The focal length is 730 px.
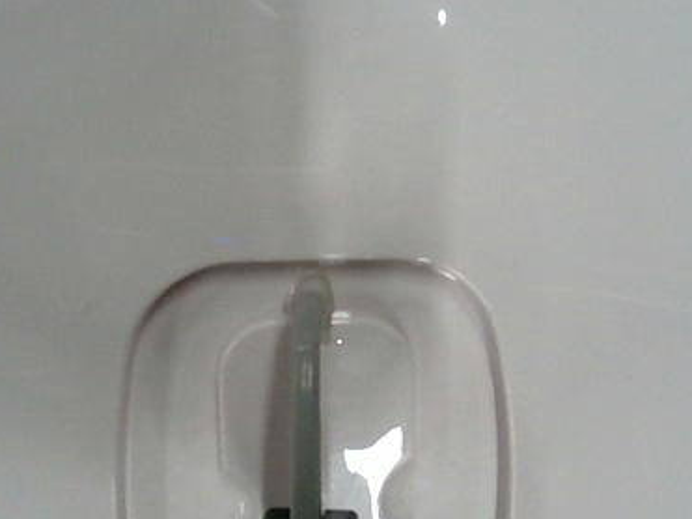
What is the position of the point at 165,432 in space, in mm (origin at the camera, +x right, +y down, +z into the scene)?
(-49, 47, 196)

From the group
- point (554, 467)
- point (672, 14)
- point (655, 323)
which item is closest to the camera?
point (672, 14)

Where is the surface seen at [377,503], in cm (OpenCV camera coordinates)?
(0.9, 7.0, 20.2)

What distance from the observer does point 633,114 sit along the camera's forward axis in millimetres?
171

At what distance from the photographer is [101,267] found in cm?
19.4

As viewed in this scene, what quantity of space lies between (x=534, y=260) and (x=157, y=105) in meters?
0.105

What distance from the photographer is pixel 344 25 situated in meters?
0.190

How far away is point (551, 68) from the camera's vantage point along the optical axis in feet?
0.556

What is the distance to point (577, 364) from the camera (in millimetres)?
207

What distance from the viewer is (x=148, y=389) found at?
0.644 feet

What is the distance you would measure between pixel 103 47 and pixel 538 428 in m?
0.158

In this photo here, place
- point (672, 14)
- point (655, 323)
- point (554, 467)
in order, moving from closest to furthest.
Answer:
point (672, 14) < point (655, 323) < point (554, 467)

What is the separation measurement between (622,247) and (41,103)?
0.150m

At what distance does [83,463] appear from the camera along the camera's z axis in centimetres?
19.2

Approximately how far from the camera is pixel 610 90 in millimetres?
170

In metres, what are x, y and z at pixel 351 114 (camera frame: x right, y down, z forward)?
(0.002, -0.038, 0.193)

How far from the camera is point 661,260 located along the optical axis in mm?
174

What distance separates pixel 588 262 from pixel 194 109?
0.106 meters

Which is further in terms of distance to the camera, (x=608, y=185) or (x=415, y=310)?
(x=415, y=310)

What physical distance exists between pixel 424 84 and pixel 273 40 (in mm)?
41

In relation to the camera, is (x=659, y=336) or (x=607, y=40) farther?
(x=659, y=336)

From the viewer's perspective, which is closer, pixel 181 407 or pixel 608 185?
pixel 608 185

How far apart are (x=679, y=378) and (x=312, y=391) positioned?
0.353ft
